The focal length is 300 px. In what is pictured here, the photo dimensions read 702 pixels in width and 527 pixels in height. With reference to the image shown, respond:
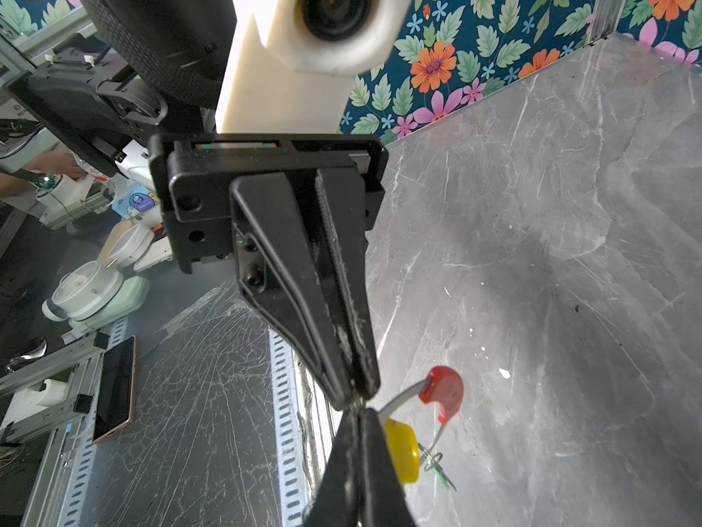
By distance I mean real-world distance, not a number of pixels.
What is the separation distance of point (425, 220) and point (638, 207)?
0.970ft

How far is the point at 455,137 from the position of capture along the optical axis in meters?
0.599

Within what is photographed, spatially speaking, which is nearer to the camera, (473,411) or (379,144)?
(379,144)

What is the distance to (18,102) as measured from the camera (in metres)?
0.271

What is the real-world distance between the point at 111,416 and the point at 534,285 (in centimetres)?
71.1

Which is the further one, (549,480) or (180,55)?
(549,480)

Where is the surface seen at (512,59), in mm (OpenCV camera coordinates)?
(369, -435, 652)

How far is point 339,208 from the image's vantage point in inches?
4.52

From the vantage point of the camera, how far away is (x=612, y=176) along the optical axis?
1.450 ft

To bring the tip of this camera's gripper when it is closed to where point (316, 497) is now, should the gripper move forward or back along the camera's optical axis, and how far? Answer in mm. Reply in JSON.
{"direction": "back", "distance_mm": 32}

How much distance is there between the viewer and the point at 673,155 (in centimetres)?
42.5

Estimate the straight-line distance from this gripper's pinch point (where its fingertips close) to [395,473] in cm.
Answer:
2.9

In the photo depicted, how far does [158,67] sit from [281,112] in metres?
0.081

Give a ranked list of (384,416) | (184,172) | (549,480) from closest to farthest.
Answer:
(184,172) < (384,416) < (549,480)

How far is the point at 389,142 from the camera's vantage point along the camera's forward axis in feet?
2.403

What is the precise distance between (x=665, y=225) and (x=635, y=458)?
284mm

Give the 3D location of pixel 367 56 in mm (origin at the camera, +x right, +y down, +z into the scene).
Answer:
(5, -61, 91)

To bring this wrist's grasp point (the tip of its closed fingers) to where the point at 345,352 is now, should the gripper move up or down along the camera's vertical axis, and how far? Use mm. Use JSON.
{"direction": "up", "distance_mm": 20}

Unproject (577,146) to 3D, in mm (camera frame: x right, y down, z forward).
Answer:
(385, -186, 488)

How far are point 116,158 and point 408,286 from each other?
41.8 cm

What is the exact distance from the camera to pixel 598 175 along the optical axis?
45.1 centimetres

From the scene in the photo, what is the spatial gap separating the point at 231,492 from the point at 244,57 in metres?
0.482

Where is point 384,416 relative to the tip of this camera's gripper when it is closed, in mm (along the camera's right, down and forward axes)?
(17, 28, 64)

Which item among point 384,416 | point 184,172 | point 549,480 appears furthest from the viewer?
point 549,480

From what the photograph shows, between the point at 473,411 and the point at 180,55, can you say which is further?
the point at 473,411

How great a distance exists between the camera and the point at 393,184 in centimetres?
59.2

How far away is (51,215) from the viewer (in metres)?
1.017
